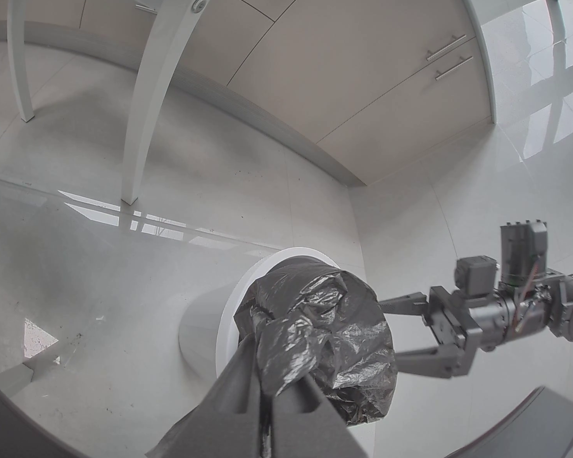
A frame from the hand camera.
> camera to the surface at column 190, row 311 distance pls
341 millimeters
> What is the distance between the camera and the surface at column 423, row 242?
744 millimeters
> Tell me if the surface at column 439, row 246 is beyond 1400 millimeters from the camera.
no
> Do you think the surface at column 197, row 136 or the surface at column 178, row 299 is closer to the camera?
the surface at column 178, row 299
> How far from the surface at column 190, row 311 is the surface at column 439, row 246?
864 millimeters
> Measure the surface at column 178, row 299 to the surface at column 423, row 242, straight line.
869 millimeters
